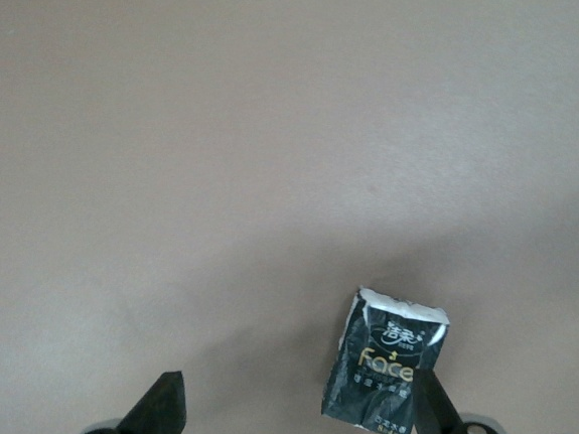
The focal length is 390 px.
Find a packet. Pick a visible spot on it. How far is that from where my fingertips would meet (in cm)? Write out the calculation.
Where the fingertips would meet: at (299, 377), depth ≈ 16.4 cm
Packet: at (393, 336), depth ≈ 21.3 cm
Ahead = object depth - fingertip depth = 21.3 - 16.4 = 4.9 cm
Right of the fingertips ≈ 4.8 cm
Down from the fingertips ≈ -0.4 cm
Straight-line distance = √(ahead² + right² + down²) = √(4.9² + 4.8² + (-0.4)²) = 6.9 cm
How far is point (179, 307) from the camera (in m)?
0.250
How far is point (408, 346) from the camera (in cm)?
21.2
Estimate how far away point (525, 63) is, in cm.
21.8
